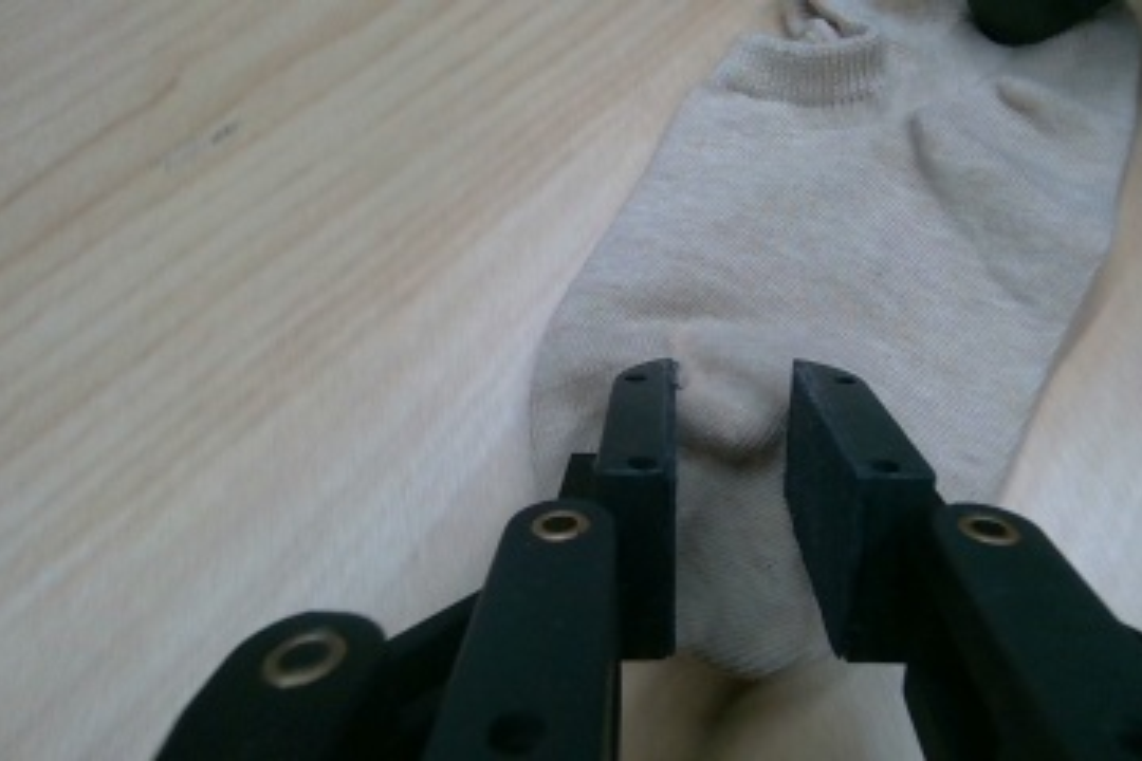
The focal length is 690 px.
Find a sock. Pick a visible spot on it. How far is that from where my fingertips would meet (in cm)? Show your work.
Where the fingertips would meet: pixel (725, 426), depth ≈ 11.4 cm
Sock: pixel (864, 226), depth ≈ 12.3 cm
Forward = object depth - fingertip depth = 12.3 - 11.4 = 0.9 cm
Right of the fingertips ≈ 2.6 cm
Down from the fingertips ≈ -3.5 cm
Distance = sqrt(forward^2 + right^2 + down^2) = sqrt(0.9^2 + 2.6^2 + (-3.5)^2) = 4.5 cm
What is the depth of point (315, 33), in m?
0.16
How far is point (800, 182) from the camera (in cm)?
12.8
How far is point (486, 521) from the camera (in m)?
0.11
